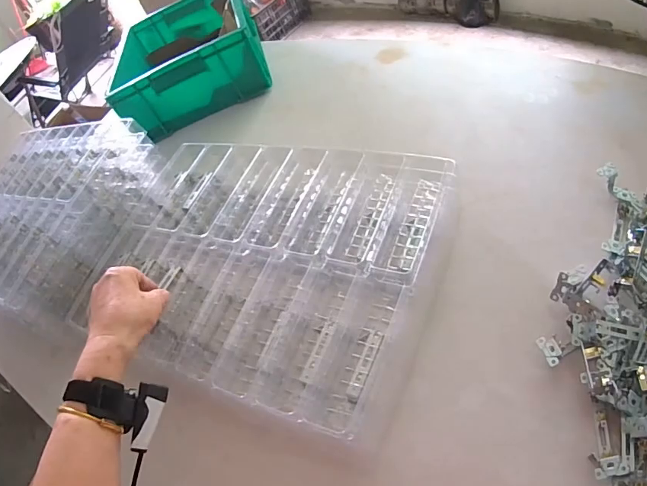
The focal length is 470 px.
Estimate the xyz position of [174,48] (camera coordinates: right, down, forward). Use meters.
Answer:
(-0.397, -0.544, 1.174)

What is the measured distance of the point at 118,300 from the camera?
431 millimetres

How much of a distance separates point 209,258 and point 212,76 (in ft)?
1.45

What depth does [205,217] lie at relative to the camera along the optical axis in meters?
0.65

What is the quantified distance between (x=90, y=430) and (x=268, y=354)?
0.20m

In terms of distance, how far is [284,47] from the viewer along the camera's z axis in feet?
3.27

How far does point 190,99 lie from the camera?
0.88 meters

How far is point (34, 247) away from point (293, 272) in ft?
1.31

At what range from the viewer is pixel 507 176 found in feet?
1.97

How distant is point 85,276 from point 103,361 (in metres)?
0.31

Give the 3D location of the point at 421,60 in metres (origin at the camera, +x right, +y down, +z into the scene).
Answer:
(0.189, -0.351, 0.840)

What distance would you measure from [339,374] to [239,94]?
0.65 meters

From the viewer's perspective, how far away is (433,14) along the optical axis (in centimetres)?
257.2

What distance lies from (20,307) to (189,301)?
259mm

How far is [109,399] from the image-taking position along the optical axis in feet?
1.24

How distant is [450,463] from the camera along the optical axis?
406mm

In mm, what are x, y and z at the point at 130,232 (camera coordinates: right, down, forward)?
(-291, -21, 671)

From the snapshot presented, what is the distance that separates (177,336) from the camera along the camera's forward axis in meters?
0.54

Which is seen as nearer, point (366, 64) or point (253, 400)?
point (253, 400)
